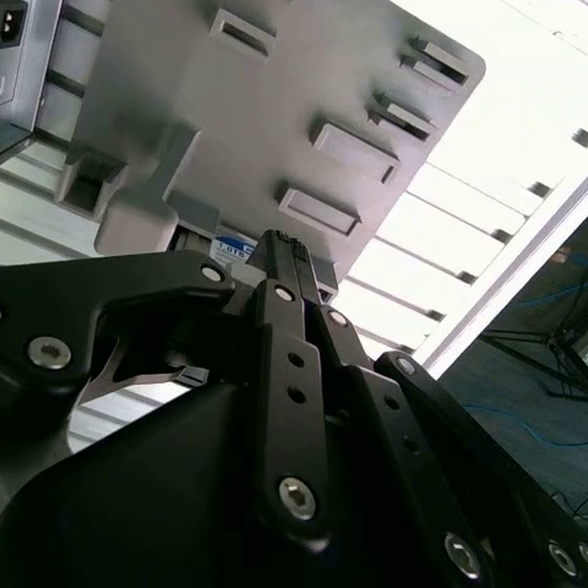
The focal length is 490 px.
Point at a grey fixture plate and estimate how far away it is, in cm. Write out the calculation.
Location: (267, 76)
Endpoints: (106, 24), (421, 164)
Size in pixels = √((421 - 106)² + (164 - 24)²) = 345 px
Physical size ≈ 21.5 cm
Depth = focal length × physical size / size in pixels = 490 × 21.5 / 345 = 30.5 cm
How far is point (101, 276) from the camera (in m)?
0.097
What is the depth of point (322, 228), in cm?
33.5
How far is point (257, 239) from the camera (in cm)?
35.1
